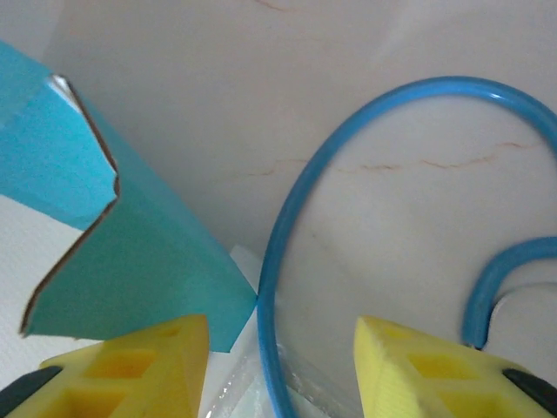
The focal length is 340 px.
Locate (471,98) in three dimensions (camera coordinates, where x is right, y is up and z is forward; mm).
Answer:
(97, 55, 169)

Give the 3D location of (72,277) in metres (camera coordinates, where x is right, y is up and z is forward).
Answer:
(-0.040, -0.013, 0.066)

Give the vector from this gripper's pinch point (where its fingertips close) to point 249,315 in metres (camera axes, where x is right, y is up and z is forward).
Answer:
(-0.015, -0.019, 0.073)

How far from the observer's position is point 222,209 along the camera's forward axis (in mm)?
191

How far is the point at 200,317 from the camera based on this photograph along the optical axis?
0.09 meters

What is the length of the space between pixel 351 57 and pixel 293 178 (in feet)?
0.25

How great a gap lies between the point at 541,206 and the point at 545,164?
0.02 meters

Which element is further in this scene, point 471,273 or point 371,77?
point 371,77

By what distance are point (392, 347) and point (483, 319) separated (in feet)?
0.31

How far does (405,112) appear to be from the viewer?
0.579 feet

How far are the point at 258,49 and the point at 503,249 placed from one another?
17.2 centimetres

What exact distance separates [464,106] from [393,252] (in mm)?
82

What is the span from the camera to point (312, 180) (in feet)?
0.58

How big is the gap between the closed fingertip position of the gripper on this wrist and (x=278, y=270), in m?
0.08

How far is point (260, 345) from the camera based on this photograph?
16.4cm

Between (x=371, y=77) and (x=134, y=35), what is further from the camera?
(x=134, y=35)

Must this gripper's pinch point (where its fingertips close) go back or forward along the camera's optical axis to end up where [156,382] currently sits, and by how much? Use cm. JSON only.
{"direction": "back", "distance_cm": 3.4}

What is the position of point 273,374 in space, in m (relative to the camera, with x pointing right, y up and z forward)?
(-0.001, -0.076, 0.157)

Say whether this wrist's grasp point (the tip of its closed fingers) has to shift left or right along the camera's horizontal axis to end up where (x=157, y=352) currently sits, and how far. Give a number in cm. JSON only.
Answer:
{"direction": "left", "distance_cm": 2.6}

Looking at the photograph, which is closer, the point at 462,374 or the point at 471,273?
the point at 462,374

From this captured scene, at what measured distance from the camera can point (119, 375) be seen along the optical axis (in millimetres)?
72

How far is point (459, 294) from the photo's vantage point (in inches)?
5.92

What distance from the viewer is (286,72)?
20.1 cm

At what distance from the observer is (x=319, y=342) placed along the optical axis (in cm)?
16.1

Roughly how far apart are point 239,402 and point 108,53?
24.3 centimetres

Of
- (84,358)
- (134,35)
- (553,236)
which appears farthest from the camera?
(134,35)

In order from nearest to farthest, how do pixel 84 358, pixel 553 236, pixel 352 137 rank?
pixel 84 358, pixel 553 236, pixel 352 137
